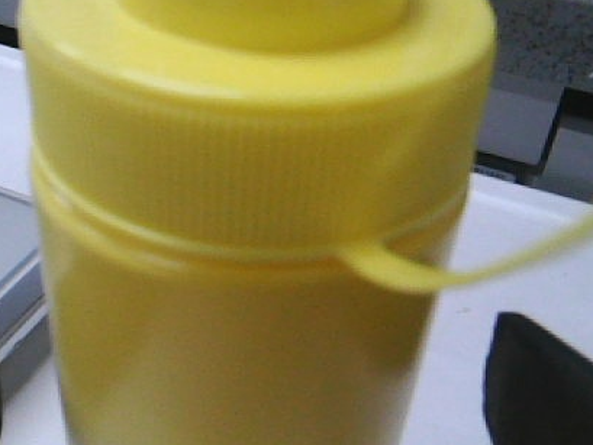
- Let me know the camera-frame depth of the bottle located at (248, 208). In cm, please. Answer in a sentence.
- The range from the camera to the bottle located at (248, 208) is 7.6 cm.
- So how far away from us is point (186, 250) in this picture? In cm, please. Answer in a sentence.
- The image puts point (186, 250) at a depth of 8.0 cm.
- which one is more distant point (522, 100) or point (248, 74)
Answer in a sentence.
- Seen from the camera, of point (522, 100) and point (248, 74) the further one is point (522, 100).
